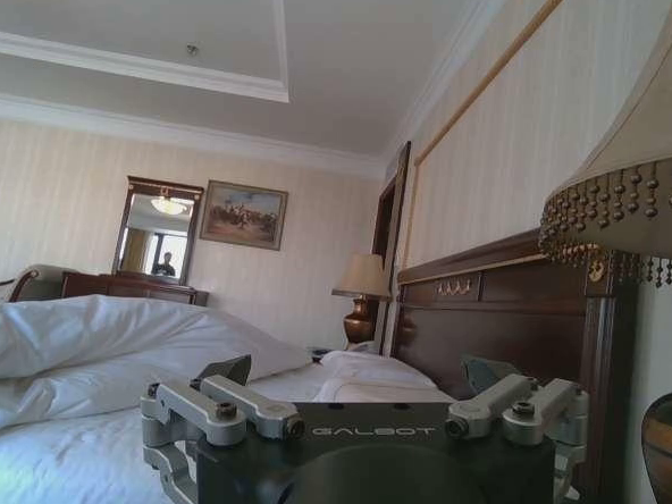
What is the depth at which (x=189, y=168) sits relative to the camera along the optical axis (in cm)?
444.9

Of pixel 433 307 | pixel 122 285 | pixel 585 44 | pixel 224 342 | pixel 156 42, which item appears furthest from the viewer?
pixel 122 285

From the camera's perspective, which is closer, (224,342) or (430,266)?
(224,342)

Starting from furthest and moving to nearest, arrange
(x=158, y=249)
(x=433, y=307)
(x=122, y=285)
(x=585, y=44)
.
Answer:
(x=158, y=249) → (x=122, y=285) → (x=433, y=307) → (x=585, y=44)

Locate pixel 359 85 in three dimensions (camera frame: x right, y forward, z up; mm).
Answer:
(168, 3217, 1193)

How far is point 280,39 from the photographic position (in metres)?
2.82

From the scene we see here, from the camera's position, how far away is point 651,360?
0.80 m

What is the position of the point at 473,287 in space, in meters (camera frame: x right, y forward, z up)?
(0.490, 1.577, -0.127)

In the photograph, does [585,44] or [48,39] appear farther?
[48,39]

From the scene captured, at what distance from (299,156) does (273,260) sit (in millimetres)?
1095

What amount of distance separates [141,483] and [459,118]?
2081 millimetres

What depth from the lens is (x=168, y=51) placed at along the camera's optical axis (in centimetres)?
331.8

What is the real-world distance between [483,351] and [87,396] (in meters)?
1.12

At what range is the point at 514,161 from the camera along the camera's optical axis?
4.975 feet

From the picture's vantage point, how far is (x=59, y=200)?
431.0 cm

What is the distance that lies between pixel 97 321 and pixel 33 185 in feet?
13.34

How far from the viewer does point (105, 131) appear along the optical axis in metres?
4.42

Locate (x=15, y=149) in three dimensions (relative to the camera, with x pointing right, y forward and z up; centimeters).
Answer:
(-312.0, 432.8, 100.0)

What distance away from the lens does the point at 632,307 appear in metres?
0.85

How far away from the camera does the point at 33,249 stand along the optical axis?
423.9 cm

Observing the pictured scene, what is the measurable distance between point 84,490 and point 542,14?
1.80 m

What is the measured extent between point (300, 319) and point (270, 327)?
0.969ft

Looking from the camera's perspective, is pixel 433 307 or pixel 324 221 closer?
pixel 433 307
